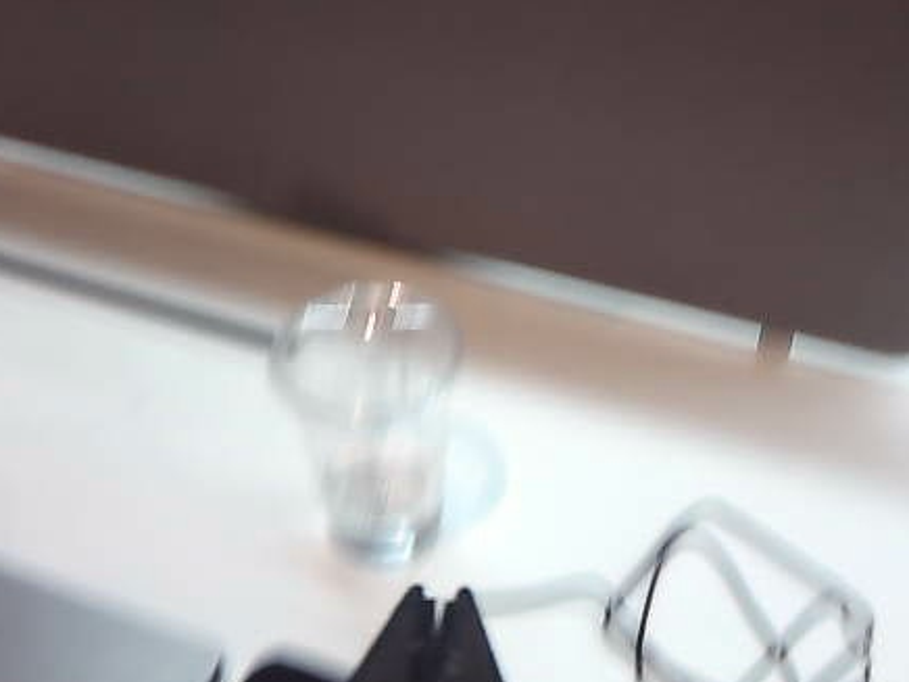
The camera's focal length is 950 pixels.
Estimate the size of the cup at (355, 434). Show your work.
Physical size ≈ 14.8 cm
Opposite edges: (342, 546), (374, 281)
Size in the image = √((374 − 342)² + (546 − 281)²) = 267 px
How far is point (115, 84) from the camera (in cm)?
76.4
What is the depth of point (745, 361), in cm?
68.4
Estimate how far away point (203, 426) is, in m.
0.621
